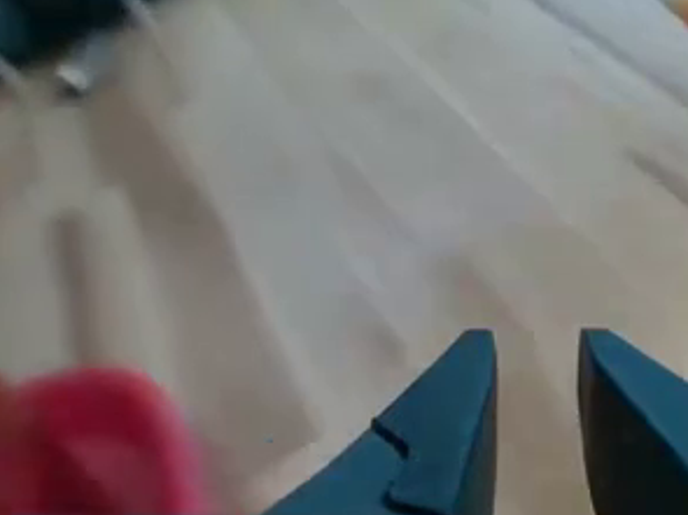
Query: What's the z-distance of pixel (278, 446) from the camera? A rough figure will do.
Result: 30 cm
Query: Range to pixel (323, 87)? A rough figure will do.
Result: 47 cm
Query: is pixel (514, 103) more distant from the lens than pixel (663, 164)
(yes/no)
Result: yes
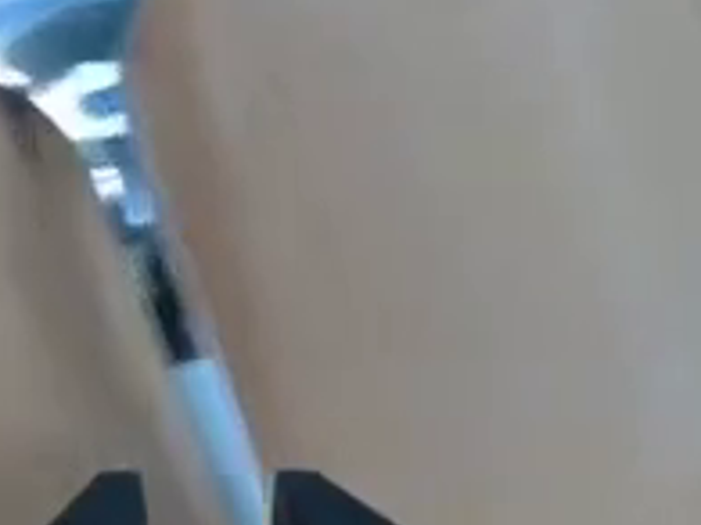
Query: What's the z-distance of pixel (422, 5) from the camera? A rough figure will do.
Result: 12 cm
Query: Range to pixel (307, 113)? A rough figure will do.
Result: 12 cm
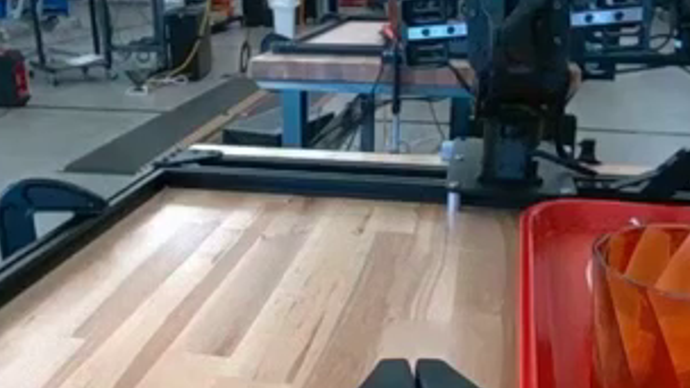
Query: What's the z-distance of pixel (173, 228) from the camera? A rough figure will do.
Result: 69 cm
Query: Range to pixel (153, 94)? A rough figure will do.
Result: 535 cm
